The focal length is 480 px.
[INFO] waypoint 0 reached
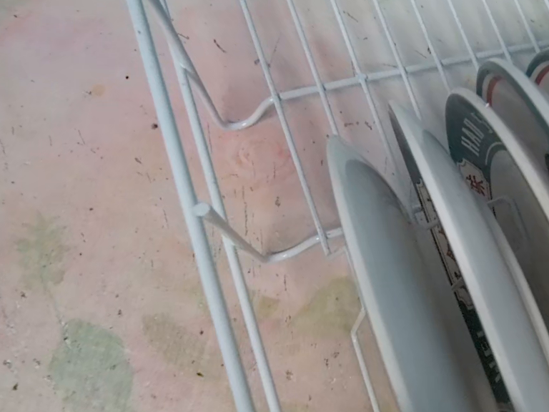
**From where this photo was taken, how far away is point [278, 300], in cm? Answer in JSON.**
{"answer_cm": 26.8}

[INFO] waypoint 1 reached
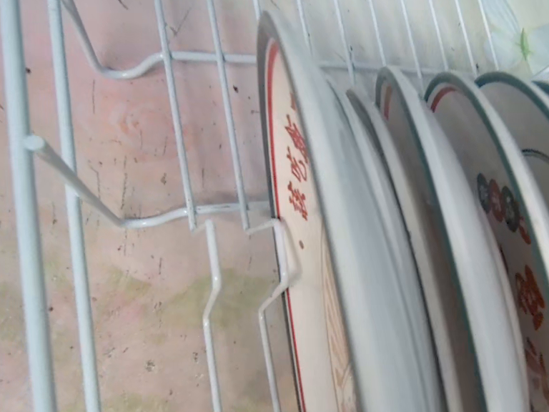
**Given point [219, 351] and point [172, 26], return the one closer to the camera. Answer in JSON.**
{"answer": "point [219, 351]"}

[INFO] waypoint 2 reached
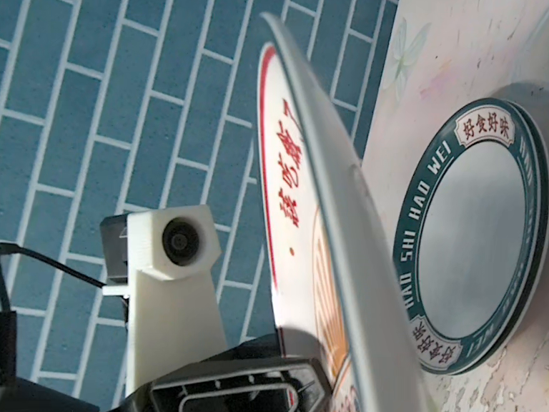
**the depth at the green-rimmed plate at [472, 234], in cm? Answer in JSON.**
{"answer_cm": 32.4}

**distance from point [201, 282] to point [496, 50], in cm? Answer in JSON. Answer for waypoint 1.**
{"answer_cm": 29.2}

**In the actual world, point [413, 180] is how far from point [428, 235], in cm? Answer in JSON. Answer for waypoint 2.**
{"answer_cm": 4.5}

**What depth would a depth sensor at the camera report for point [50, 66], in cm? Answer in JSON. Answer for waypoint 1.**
{"answer_cm": 28.7}

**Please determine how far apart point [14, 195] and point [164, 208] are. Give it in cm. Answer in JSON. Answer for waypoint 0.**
{"answer_cm": 6.6}

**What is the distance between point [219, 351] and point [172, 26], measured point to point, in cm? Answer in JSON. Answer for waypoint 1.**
{"answer_cm": 17.3}

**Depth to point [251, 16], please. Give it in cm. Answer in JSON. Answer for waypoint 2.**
{"answer_cm": 65.9}

